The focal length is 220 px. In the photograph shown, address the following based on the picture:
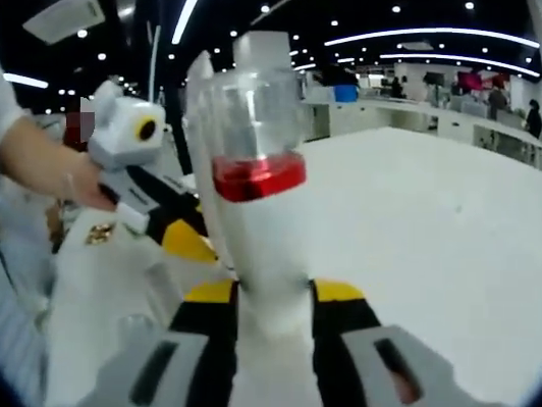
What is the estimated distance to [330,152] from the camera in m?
0.539

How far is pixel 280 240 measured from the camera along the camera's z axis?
0.095 m

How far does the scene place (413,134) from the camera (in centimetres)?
67.2

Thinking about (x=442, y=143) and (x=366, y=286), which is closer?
(x=366, y=286)

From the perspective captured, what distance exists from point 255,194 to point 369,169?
391 millimetres

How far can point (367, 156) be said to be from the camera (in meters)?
0.482

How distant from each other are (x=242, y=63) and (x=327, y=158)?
4449 millimetres

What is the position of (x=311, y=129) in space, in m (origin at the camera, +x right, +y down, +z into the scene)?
(0.717, -1.317, 3.590)

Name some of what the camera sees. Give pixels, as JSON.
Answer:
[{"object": "red band", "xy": [258, 176]}]

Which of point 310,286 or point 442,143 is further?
point 442,143

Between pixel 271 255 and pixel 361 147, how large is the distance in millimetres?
562

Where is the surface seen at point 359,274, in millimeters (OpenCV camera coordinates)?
(84, 70, 185)

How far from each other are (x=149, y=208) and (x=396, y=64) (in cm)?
635.5

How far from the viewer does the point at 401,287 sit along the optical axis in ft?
0.522

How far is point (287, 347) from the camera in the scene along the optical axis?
5.24 inches

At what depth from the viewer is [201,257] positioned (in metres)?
0.171

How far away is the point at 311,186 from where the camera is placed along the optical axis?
0.372 metres

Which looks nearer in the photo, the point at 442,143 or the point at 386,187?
the point at 386,187
